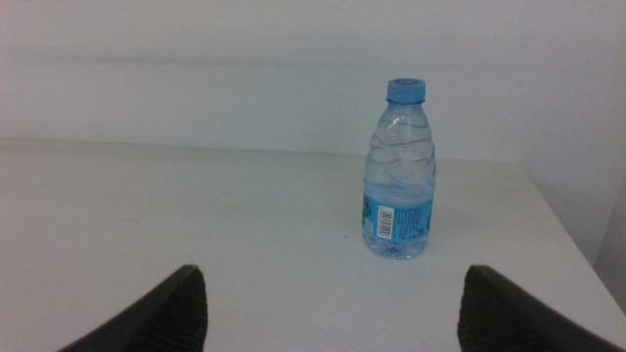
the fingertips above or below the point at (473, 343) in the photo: above
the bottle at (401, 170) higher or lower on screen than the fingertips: higher
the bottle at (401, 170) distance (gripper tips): 28 centimeters
